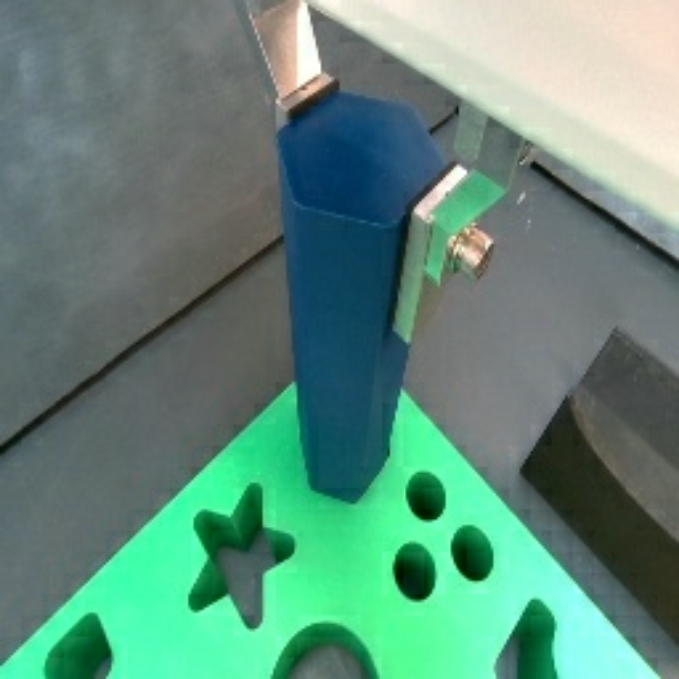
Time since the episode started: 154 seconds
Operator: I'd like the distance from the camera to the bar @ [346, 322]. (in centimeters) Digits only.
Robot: 13.4
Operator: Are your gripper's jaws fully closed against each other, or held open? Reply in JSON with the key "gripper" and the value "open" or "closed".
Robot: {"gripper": "open"}
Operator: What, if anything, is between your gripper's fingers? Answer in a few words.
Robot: A blue hexagonal block
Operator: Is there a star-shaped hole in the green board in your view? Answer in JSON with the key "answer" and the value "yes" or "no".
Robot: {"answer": "yes"}
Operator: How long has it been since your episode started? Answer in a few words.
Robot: 154 seconds
